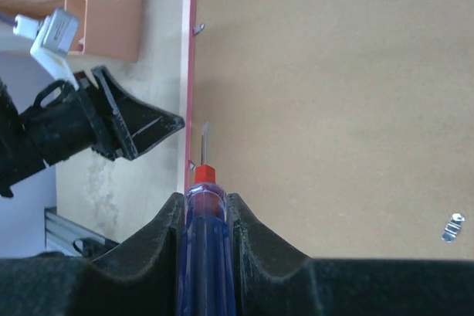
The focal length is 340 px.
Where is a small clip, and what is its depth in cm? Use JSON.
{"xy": [452, 226], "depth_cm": 25.3}
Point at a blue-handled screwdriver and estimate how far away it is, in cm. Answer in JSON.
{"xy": [206, 283], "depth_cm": 9.9}
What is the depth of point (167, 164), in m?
0.48
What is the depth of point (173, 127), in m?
0.39
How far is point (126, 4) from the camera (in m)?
0.48
